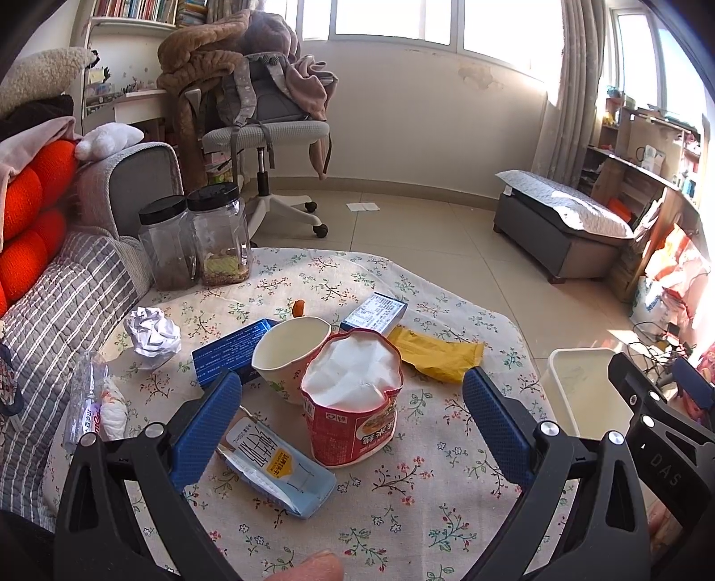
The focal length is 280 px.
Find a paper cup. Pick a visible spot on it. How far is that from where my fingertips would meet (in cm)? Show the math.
Where the fingertips would meet: at (351, 368), depth ≈ 13.1 cm
Paper cup: at (284, 351), depth ≈ 25.4 cm
Ahead = object depth − fingertip depth = 25.4 − 13.1 = 12.3 cm
Right of the fingertips ≈ -6.4 cm
Down from the fingertips ≈ 1.8 cm
Straight-line distance = √(ahead² + right² + down²) = √(12.3² + (-6.4)² + 1.8²) = 14.0 cm
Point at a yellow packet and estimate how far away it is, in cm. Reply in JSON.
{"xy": [440, 359], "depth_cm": 31.7}
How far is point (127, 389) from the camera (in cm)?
26.1
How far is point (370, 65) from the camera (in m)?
1.231
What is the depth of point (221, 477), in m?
0.204
